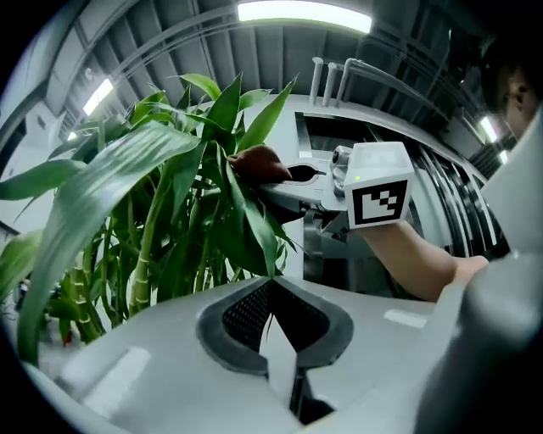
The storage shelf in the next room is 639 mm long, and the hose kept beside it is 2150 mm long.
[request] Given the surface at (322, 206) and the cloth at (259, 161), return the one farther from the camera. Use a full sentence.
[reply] Between the surface at (322, 206) and the cloth at (259, 161), the more distant from the lens is the cloth at (259, 161).
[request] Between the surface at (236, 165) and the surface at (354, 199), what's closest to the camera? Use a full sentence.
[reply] When the surface at (236, 165) and the surface at (354, 199) are compared by distance to the camera, the closer is the surface at (354, 199).
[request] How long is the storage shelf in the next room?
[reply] 639 mm
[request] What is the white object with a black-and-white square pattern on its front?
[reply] It is a white cube with a printed marker on it.
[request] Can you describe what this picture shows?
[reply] A wide-angle view from a gripper shows a leafy green plant on the left, with a person's arm and a device reaching toward it from the right, under a ceiling with bright lights.
